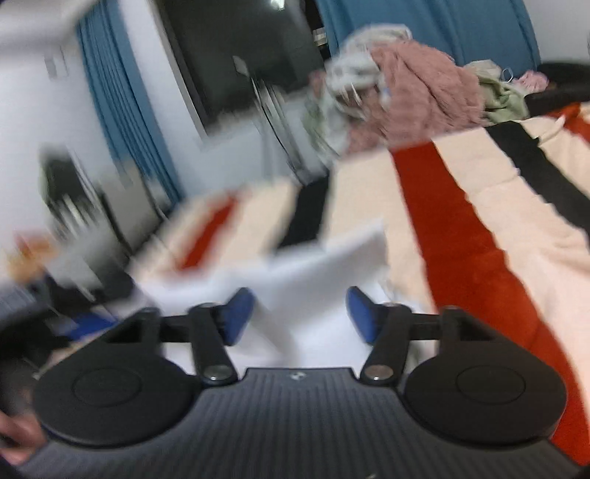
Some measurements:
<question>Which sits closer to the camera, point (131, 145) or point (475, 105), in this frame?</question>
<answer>Point (475, 105)</answer>
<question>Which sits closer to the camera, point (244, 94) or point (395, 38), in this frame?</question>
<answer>Point (395, 38)</answer>
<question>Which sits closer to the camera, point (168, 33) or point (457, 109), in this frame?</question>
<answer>Point (457, 109)</answer>
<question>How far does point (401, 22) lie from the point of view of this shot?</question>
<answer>112.9cm</answer>
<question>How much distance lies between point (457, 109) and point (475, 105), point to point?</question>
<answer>10.1cm</answer>
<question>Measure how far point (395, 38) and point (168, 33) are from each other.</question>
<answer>155.6cm</answer>
